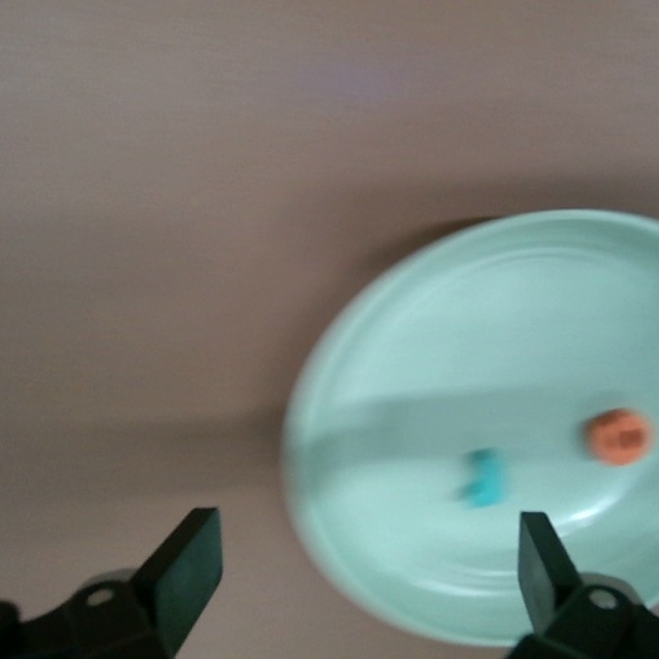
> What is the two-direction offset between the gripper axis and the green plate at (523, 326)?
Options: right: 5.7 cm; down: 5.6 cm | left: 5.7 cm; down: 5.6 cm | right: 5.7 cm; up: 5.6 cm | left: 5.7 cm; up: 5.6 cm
right: 5.7 cm; up: 5.6 cm
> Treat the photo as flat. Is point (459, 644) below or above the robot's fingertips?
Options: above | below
below
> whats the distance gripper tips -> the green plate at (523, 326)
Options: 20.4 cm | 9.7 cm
9.7 cm
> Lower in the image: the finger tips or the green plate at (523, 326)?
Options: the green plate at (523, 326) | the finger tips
the finger tips
